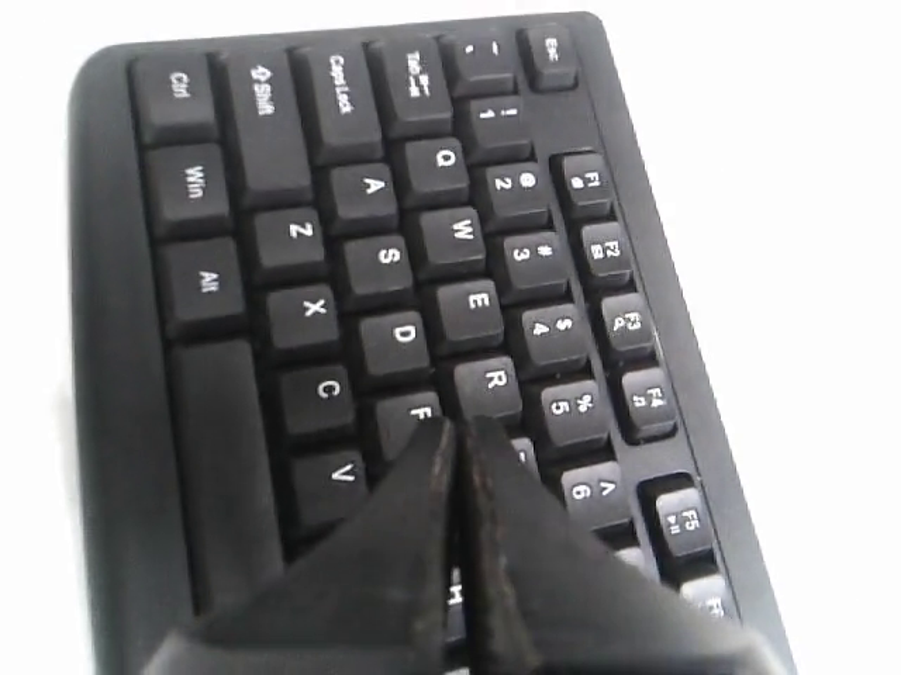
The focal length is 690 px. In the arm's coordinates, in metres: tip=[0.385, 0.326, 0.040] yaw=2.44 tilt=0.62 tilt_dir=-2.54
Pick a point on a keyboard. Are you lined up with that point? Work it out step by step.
Keyboard: pixel (210, 281)
Where the gripper would land if lowered vertically: (426, 496)
Gap right in the image ≈ -0.049 m
Gap up in the image ≈ 0.047 m
Image right, in the arm's axes = (cos(yaw), sin(yaw)) = (cos(2.44), sin(2.44)) = (-0.764, 0.645)
Image up, in the arm's axes = (-sin(yaw), cos(yaw)) = (-0.645, -0.764)
Move = gap right * image right + gap up * image up = -0.049 * (-0.764, 0.645) + 0.047 * (-0.645, -0.764) = (0.007, -0.068) m
New position = tip + move = (0.385, 0.326) + (0.007, -0.068) = (0.392, 0.258) m
Length of the move = sqrt(0.007^2 + (-0.068)^2) = 0.068 m
Lined up (within 0.02 m)? 0.068 >= 0.02, so no
